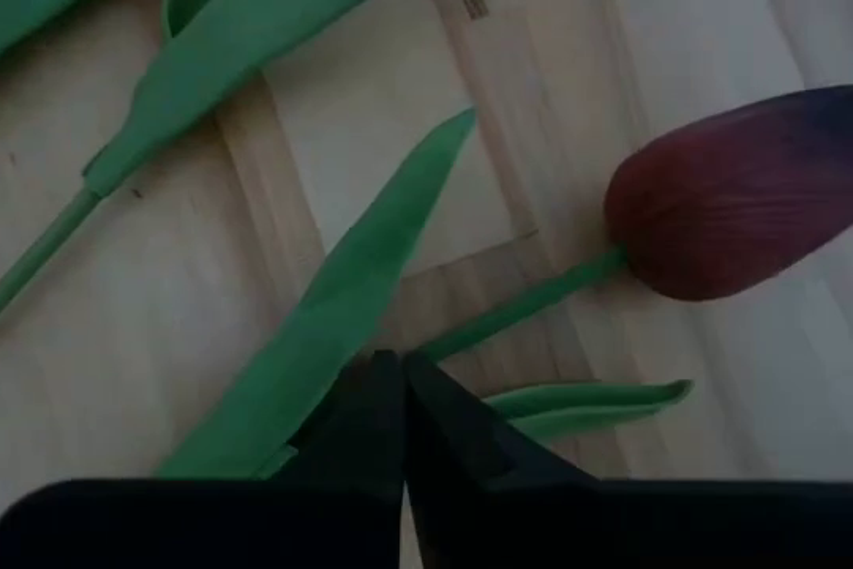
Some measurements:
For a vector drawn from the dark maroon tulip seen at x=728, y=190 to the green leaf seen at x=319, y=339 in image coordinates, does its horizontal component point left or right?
left

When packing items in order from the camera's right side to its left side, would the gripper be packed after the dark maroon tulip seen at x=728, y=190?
yes

